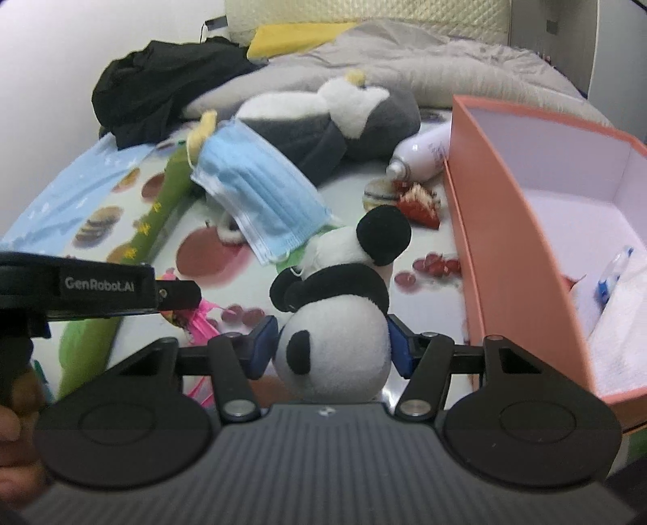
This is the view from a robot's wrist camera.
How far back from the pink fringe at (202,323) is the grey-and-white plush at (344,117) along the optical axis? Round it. 7 in.
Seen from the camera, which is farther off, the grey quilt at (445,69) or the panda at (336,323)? The grey quilt.
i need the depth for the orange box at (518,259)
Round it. 5 in.
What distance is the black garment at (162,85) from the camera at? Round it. 23 in.
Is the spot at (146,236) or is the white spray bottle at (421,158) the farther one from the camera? The white spray bottle at (421,158).
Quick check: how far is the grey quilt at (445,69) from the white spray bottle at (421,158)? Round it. 15 in.
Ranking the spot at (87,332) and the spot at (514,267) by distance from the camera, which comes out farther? The spot at (87,332).
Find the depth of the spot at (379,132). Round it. 14 in.
